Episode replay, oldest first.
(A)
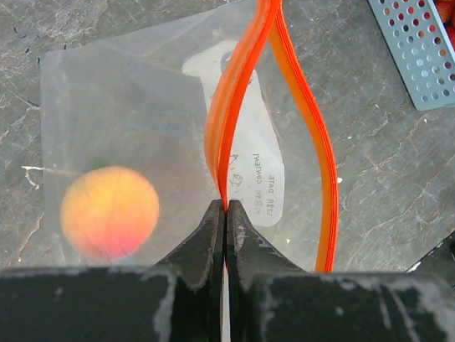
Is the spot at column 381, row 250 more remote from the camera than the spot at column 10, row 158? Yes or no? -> yes
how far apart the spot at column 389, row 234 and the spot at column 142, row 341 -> 44.2 centimetres
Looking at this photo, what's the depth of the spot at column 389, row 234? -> 41.2 centimetres
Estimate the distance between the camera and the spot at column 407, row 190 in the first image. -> 42.1 centimetres
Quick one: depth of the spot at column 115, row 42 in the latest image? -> 33.1 centimetres
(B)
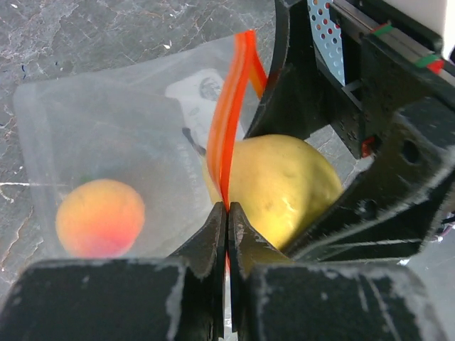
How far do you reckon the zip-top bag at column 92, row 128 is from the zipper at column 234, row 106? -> 23.5 centimetres
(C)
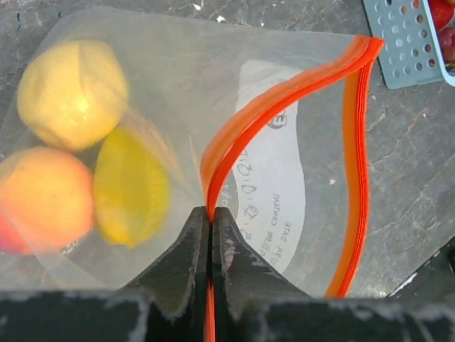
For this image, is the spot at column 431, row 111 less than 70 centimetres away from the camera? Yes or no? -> yes
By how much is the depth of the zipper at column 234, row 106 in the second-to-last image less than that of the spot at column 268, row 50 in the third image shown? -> 26.5 centimetres
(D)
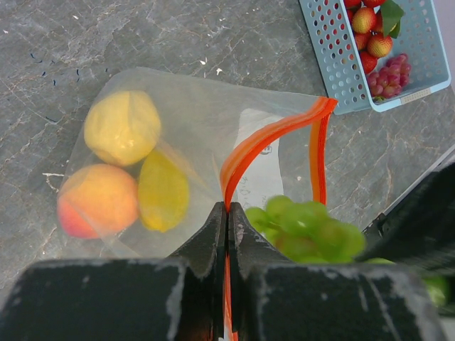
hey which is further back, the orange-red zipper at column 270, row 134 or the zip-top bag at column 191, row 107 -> the zip-top bag
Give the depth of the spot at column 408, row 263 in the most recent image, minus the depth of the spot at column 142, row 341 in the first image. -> 8.0 centimetres
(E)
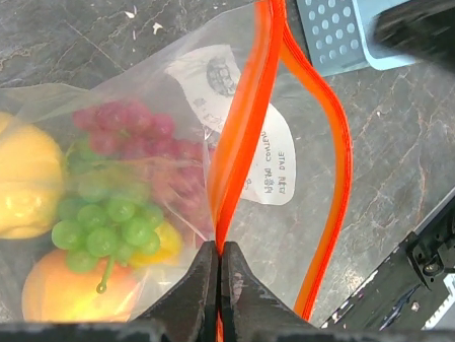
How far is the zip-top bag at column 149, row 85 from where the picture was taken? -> 35.1 centimetres
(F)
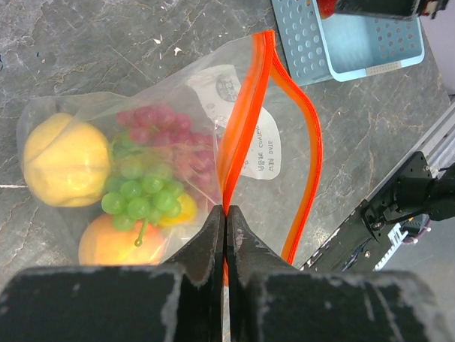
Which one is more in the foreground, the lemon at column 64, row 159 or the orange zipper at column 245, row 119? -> the orange zipper
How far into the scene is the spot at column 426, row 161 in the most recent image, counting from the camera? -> 58.1 centimetres
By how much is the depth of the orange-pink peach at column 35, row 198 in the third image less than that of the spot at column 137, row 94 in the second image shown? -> 5.5 centimetres
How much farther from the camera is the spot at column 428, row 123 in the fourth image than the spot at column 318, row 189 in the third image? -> 14.2 centimetres
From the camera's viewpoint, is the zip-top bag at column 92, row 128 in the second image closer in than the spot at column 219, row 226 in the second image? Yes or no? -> no
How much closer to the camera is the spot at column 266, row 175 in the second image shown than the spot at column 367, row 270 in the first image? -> 25.6 centimetres
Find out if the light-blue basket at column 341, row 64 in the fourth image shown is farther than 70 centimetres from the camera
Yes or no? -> no
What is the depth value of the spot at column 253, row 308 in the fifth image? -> 8.4 centimetres
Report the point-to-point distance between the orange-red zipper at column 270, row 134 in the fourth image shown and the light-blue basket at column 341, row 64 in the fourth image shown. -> 33.8 centimetres
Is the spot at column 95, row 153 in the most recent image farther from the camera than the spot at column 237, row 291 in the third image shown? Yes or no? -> yes
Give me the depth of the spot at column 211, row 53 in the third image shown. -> 38.3 centimetres
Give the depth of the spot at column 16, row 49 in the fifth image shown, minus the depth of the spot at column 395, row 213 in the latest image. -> -21.1 centimetres
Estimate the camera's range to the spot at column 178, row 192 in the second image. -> 34.3 centimetres
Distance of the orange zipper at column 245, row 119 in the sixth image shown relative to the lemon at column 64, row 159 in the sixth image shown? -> 18.7 centimetres
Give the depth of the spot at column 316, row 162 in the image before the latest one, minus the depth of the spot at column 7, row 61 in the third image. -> 11.5 centimetres
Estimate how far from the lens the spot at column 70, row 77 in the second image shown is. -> 30.4 centimetres
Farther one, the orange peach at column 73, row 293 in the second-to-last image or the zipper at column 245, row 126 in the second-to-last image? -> the orange peach
